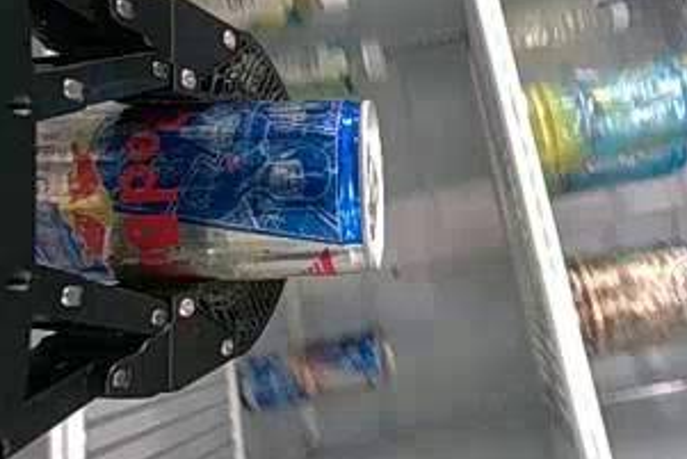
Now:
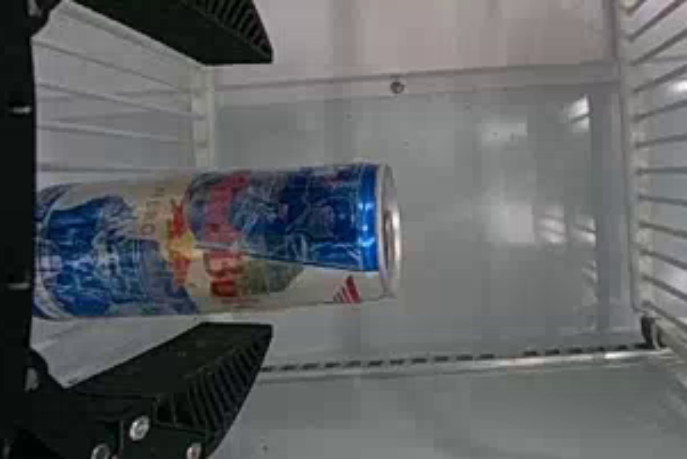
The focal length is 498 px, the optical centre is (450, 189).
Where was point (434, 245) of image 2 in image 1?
[425, 361]
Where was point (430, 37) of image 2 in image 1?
[409, 245]
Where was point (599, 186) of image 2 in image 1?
[513, 314]
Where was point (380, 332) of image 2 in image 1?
[400, 417]
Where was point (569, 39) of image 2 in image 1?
[483, 235]
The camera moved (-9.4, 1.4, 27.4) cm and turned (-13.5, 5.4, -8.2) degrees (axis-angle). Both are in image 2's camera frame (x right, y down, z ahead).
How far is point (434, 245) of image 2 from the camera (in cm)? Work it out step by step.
Match in image 1: (425, 361)
Lens distortion: small
Corrected for the turn = (425, 361) rotated by (13.5, -5.4, 8.2) degrees = (365, 231)
Parallax in x = 365 - 434 = -69 px
Pixels from centre = 365 - 450 = -85 px
Depth = (focal length · move right - pixels from centre · move ahead) / parallax = (498 · (-9.4) - (-85) · 27.4) / (-69) = (-4681.2 - (-2329)) / (-69) = -2352.2 / (-69) = 34.1 cm
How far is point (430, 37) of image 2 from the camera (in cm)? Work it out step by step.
Match in image 1: (409, 245)
Lens distortion: small
Corrected for the turn = (409, 245) rotated by (13.5, -5.4, 8.2) degrees = (362, 117)
Parallax in y = 117 - 37 = 80 px
Pixels from centre = 117 - 189 = -72 px
Depth = (focal length · move down - pixels from centre · move ahead) / parallax = (498 · 1.4 - (-72) · 27.4) / 80 = (697.2 - (-1972.8)) / 80 = 2670 / 80 = 33.4 cm
